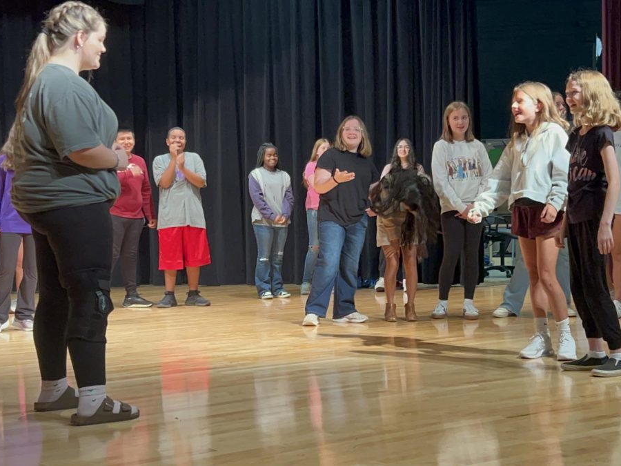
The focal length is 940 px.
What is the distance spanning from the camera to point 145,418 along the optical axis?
3.28m

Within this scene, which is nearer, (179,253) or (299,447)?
(299,447)

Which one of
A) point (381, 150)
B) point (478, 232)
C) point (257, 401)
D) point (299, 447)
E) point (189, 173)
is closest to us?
point (299, 447)

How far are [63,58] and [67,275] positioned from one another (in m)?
0.72

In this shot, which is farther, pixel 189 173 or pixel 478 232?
pixel 189 173

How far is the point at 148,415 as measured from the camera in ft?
10.9

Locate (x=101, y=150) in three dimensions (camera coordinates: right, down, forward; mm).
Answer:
(-672, -264, 3053)

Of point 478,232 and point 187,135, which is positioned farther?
point 187,135

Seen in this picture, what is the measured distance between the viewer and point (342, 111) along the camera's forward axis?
10.2 metres

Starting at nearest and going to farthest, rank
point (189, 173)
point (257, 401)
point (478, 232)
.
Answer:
point (257, 401) → point (478, 232) → point (189, 173)

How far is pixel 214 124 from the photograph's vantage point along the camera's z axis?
10.5 meters

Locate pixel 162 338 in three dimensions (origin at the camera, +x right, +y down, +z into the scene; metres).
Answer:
(-0.87, 0.62, 5.60)

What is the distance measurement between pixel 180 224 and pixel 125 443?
5169mm

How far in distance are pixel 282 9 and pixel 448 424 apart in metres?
7.99

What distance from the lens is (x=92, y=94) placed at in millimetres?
3103

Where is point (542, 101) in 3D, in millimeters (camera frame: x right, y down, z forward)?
(1054, -599, 4255)

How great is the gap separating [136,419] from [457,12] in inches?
301

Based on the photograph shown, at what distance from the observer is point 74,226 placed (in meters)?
3.07

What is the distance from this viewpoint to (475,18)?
1010 cm

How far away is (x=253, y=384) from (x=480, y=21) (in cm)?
993

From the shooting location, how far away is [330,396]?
3.59m

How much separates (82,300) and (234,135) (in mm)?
7455

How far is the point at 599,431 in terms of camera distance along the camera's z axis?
2.87 m
